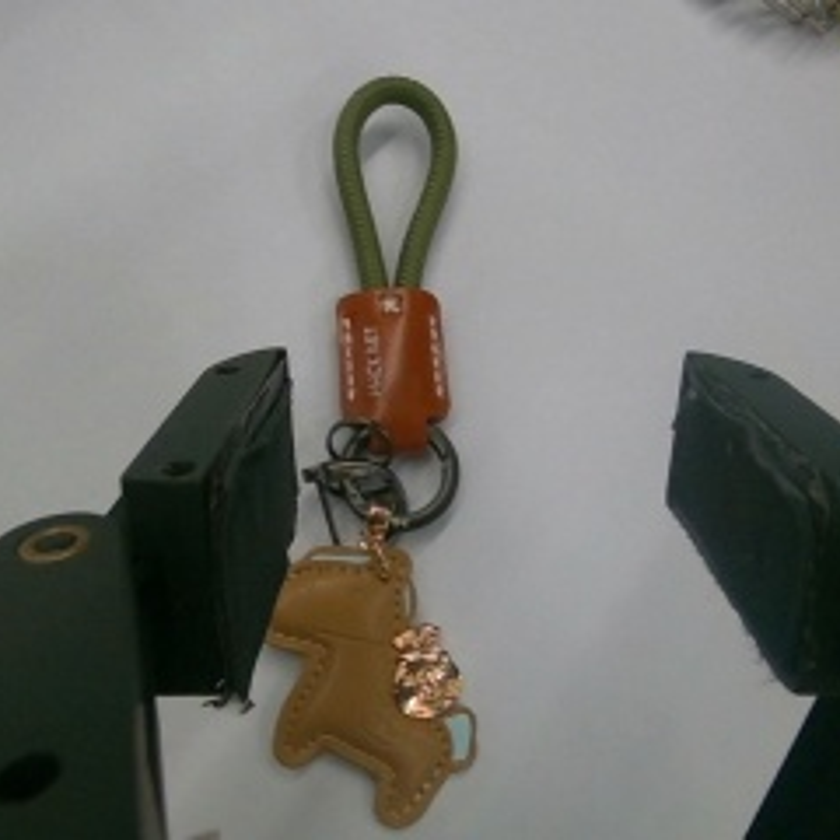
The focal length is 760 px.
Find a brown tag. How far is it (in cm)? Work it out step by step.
Location: (393, 372)
Endpoints: (389, 288), (396, 449)
Apparent span = √((396 - 389)² + (449 - 288)²) = 161 px
Actual span ≈ 3.9 cm
Distance = focal length · actual span / apparent span = 760 · 3.9 / 161 = 18.4 cm
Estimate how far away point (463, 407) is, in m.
0.19
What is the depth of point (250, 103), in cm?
21.1
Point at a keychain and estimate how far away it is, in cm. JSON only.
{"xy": [372, 708], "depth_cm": 15.6}
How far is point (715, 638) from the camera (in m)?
0.18
